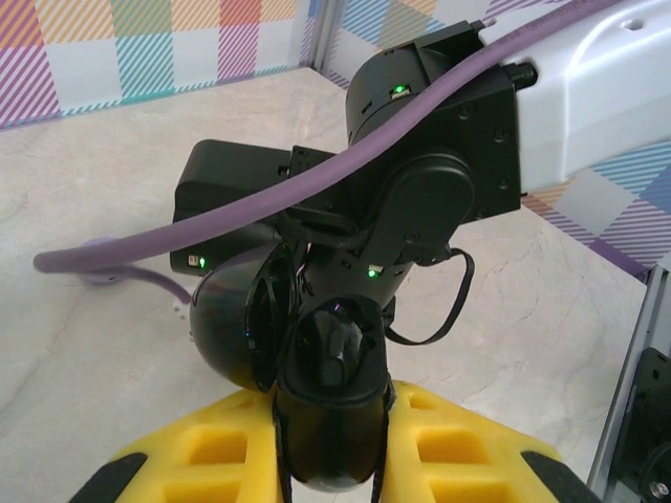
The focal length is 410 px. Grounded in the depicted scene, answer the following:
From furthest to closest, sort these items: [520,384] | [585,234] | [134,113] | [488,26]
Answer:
1. [585,234]
2. [134,113]
3. [520,384]
4. [488,26]

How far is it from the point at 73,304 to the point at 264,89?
0.505 meters

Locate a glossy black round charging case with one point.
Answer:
(330, 393)

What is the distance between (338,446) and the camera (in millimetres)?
67

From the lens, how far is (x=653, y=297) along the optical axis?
0.585 meters

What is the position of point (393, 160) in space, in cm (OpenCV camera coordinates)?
(2.4, -3.4, 15.4)

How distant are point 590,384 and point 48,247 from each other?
1.895 ft

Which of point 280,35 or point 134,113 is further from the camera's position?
point 280,35

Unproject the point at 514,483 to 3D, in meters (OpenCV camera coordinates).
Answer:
(0.024, 0.030, 0.054)

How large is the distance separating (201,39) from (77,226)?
0.396m

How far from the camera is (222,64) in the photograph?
714 mm

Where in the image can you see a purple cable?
(315, 183)

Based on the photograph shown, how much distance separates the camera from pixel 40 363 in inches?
12.61

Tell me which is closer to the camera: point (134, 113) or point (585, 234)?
point (134, 113)

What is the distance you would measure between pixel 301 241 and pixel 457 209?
7.6cm

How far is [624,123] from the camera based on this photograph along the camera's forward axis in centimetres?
15.1

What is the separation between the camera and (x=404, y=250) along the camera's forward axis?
17.6 centimetres

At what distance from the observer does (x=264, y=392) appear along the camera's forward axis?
0.076m

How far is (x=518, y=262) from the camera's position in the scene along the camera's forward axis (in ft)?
1.842
